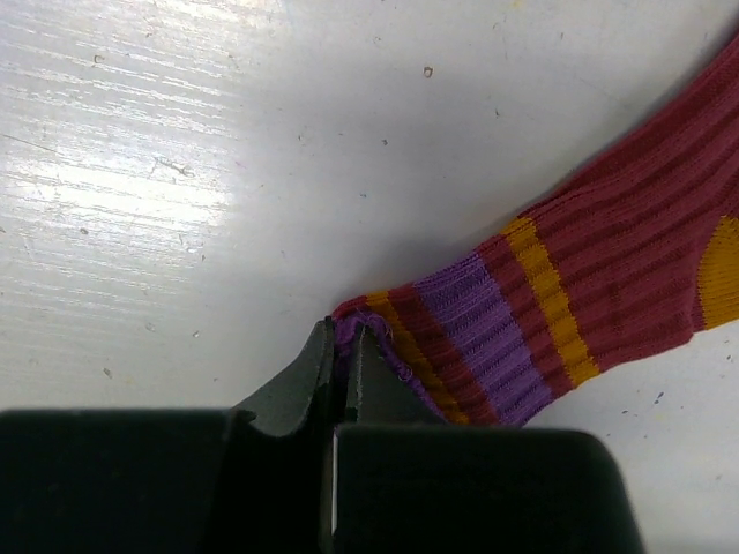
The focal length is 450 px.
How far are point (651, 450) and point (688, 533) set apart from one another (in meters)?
0.077

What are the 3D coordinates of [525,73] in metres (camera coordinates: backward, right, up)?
(-0.132, 0.046, 0.061)

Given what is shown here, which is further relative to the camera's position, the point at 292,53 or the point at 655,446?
the point at 655,446

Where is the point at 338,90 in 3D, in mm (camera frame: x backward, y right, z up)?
(-127, -8, 53)

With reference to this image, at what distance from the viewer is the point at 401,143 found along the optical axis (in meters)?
0.135

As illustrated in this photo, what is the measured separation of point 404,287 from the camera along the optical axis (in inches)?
5.97

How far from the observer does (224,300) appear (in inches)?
5.86

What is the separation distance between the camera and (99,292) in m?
0.142

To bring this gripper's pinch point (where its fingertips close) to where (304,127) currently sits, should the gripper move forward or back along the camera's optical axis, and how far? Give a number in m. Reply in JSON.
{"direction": "back", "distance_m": 0.020}

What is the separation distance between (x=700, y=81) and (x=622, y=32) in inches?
1.05

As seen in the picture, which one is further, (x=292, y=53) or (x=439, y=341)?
(x=439, y=341)

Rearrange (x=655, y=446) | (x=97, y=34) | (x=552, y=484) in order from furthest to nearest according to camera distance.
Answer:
(x=655, y=446) > (x=97, y=34) > (x=552, y=484)

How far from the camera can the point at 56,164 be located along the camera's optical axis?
12.5 centimetres

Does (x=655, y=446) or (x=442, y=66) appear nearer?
(x=442, y=66)

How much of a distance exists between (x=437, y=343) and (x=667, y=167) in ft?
0.305

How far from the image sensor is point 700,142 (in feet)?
0.458

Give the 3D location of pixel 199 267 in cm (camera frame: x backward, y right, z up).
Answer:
(-14.3, -5.3, 0.4)

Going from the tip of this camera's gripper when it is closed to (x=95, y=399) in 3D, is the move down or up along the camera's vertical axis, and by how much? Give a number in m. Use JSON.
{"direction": "down", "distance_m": 0.025}

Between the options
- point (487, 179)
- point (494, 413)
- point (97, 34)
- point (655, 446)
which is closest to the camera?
point (97, 34)

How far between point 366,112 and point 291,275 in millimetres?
56

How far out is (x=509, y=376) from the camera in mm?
163

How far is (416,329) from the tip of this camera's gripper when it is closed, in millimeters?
22

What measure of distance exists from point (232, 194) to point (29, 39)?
0.061 metres

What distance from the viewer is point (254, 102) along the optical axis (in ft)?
0.410

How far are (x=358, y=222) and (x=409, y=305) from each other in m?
0.032

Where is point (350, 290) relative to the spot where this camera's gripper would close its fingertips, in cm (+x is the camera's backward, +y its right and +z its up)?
(-0.4, 0.0, 1.4)

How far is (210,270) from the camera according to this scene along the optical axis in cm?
14.4
